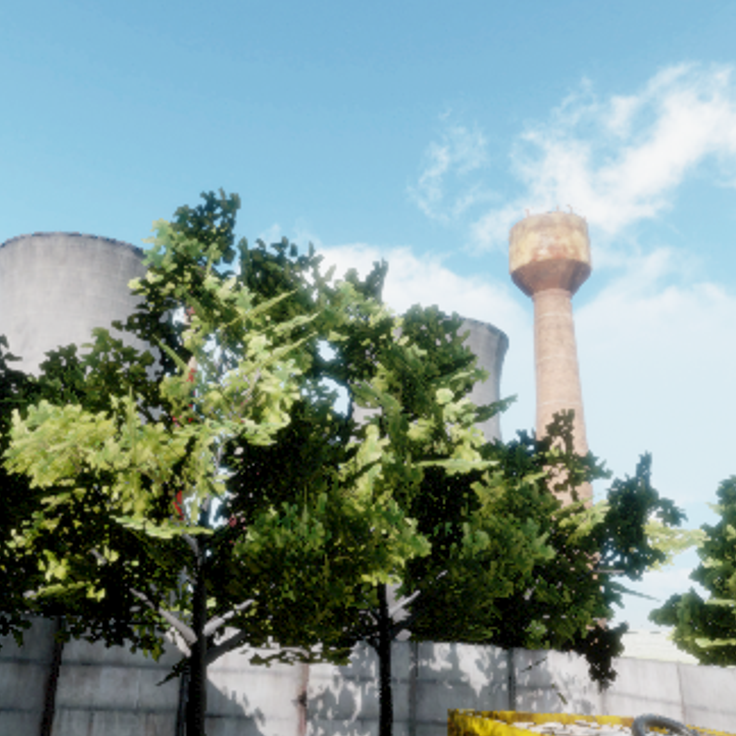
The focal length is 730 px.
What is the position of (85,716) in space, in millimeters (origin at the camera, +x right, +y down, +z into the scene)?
(-6144, 7520, 15010)

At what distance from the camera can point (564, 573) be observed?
20.0m

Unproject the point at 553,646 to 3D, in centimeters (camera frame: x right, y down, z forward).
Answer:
(503, 791, 2194)

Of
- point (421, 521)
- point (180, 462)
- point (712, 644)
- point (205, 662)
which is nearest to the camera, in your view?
point (180, 462)

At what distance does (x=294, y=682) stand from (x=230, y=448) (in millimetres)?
9472

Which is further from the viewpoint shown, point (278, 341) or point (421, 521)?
point (421, 521)

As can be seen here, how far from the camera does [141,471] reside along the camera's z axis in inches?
350

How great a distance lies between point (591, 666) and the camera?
21.0 m

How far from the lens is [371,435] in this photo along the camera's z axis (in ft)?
43.4

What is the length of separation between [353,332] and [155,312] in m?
6.33

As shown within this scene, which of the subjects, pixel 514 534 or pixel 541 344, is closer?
pixel 514 534

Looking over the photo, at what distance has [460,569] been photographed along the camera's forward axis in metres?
14.9

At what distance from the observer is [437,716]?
18.8m

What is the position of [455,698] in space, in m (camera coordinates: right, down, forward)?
(2.03, 8.35, 19.11)

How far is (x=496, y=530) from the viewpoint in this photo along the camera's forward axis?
51.7 ft

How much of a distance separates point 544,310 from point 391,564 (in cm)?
6571

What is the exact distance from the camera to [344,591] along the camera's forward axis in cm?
956

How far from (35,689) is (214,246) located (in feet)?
34.7

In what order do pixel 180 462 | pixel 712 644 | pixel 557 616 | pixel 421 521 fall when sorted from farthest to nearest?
pixel 712 644
pixel 557 616
pixel 421 521
pixel 180 462

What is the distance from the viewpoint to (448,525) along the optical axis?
15465mm

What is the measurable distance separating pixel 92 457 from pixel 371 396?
7.06 metres

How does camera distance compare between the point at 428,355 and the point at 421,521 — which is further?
the point at 428,355

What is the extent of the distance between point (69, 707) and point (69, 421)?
915 centimetres
